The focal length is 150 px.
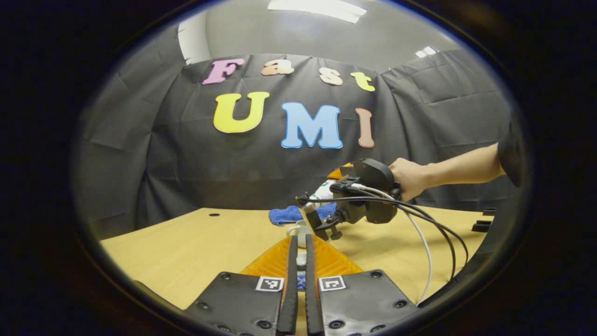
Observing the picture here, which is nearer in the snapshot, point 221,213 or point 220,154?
point 221,213

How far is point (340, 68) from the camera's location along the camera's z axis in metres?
0.924

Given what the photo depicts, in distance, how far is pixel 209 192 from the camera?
2.371 feet

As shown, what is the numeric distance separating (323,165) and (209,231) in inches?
26.52

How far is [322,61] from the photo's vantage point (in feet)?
2.986

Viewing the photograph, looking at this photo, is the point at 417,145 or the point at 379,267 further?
the point at 417,145

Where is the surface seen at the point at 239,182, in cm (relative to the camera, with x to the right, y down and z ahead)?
(-33.2, 6.6, 75.4)

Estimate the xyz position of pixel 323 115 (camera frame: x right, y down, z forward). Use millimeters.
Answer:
(129, -379, 840)

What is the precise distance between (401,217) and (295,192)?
556 mm

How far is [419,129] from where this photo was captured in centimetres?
75.8

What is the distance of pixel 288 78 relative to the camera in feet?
2.726

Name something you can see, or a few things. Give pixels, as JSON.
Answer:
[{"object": "bottle", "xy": [321, 192]}, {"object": "teapot", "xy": [296, 230]}]

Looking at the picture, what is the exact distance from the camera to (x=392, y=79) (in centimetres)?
91.0

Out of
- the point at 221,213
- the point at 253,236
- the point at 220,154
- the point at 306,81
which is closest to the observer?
the point at 253,236

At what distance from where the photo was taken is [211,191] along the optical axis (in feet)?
2.380

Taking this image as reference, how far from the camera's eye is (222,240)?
361mm

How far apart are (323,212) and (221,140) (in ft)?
2.215

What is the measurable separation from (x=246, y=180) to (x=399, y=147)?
1020 millimetres
